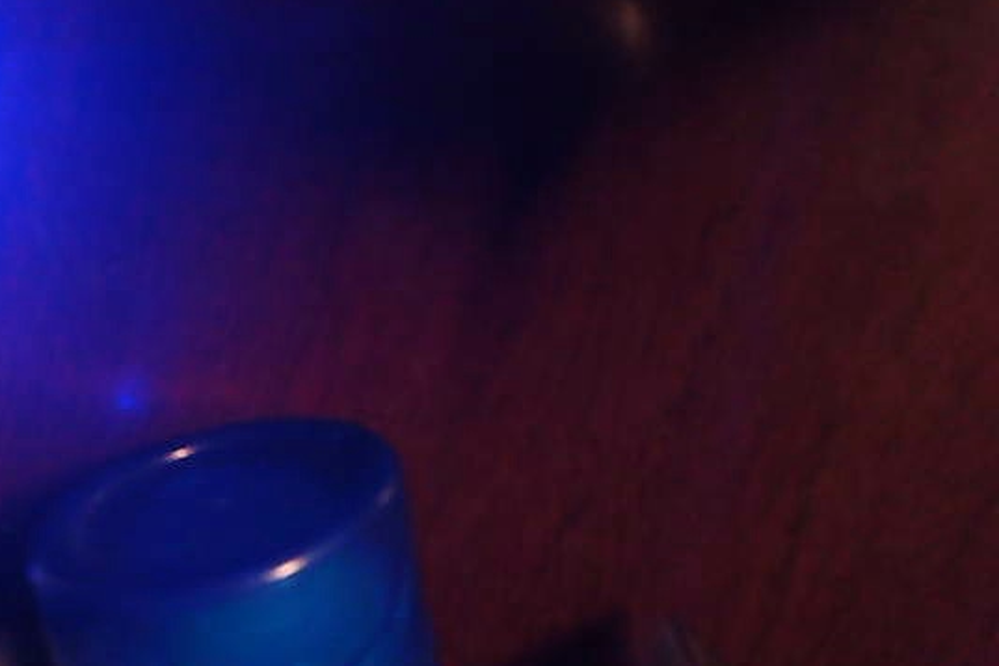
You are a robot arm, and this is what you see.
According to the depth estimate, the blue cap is 7.7cm from the camera.
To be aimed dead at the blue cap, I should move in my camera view up.
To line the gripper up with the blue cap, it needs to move 0.8cm to the left.
